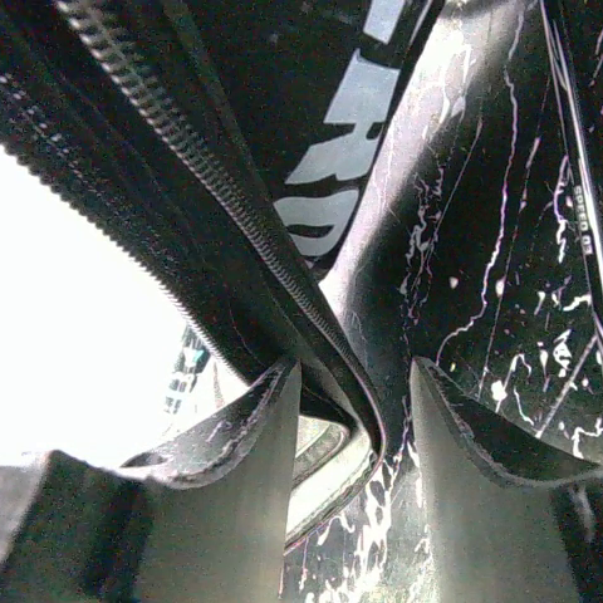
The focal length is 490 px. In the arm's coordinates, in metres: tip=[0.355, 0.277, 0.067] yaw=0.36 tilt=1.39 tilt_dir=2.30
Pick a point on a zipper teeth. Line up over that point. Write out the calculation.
Zipper teeth: pixel (99, 30)
Where the gripper would land: (494, 381)
Offset right in the image ≈ 0.056 m (as if seen from straight overhead; perspective puts the point's pixel left of the landing spot)
Offset up in the image ≈ 0.042 m
Image right, in the arm's axes = (cos(yaw), sin(yaw)) = (cos(0.36), sin(0.36)) = (0.936, 0.352)
Image up, in the arm's axes = (-sin(yaw), cos(yaw)) = (-0.352, 0.936)
Move = offset right · image right + offset up · image up = 0.056 · (0.936, 0.352) + 0.042 · (-0.352, 0.936) = (0.038, 0.059) m
Target = tip + move = (0.355, 0.277) + (0.038, 0.059) = (0.393, 0.336) m
Distance to move = √(0.038² + 0.059²) = 0.070 m
Lined up before moving (within 0.02 m)? 0.070 ≥ 0.02, so no
